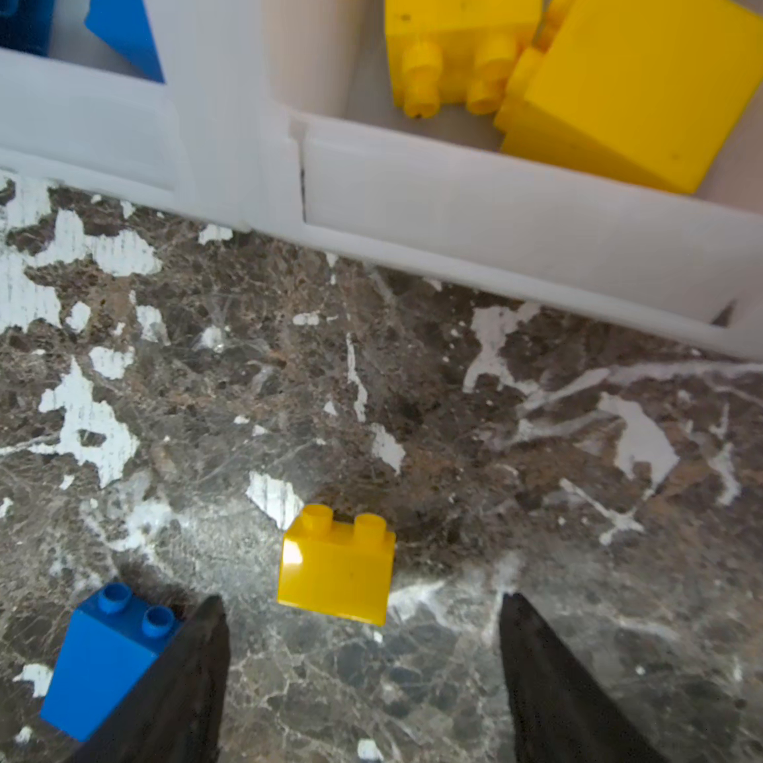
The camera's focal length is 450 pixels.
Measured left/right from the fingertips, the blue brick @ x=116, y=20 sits 63 millimeters to the left.
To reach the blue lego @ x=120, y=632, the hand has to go left.
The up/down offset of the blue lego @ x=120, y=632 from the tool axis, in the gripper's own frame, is 41 millimeters down.
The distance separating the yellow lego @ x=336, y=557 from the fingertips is 30 millimeters.
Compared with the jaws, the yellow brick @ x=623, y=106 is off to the right.
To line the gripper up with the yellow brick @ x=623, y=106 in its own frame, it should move 53 millimeters to the right and 91 millimeters up.
